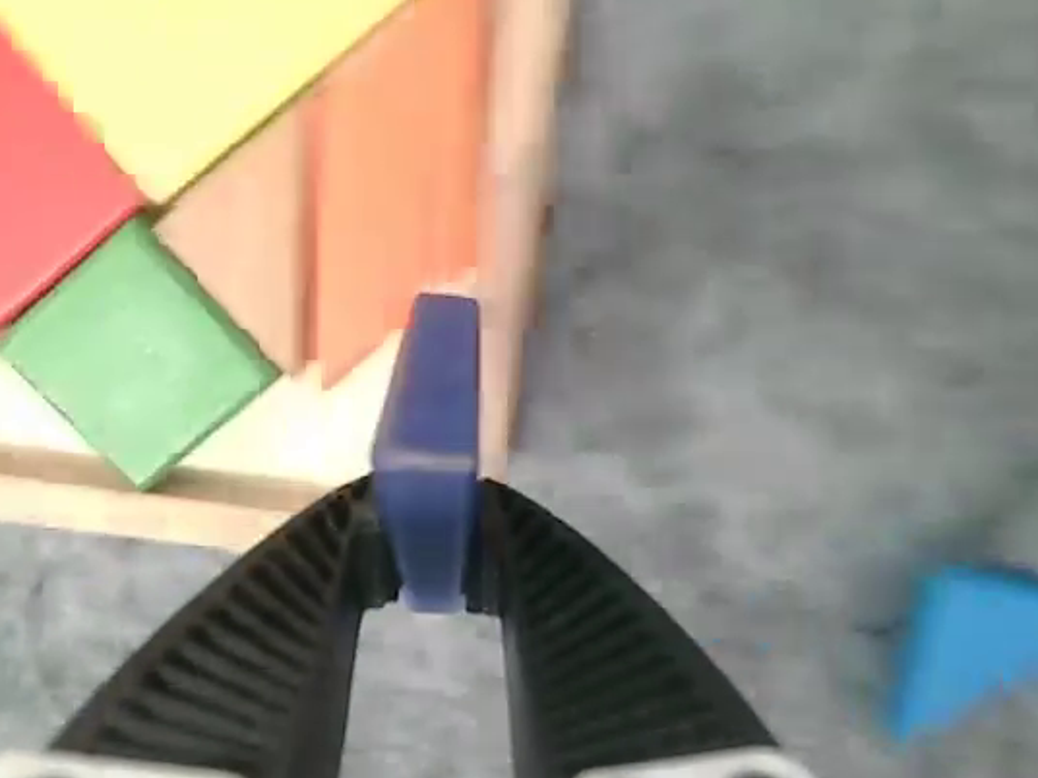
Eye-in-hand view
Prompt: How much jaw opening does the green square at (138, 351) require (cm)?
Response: That'd be about 3.4 centimetres.

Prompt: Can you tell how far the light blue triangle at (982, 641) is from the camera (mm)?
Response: It's 161 millimetres away.

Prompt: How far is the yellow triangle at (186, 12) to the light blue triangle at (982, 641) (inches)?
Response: Best guess: 6.9 inches.

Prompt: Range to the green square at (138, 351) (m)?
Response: It's roughly 0.151 metres from the lens.

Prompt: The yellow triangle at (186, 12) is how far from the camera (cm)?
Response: Somewhere near 13.7 centimetres.

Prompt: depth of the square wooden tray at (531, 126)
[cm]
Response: Close to 14.2 centimetres.

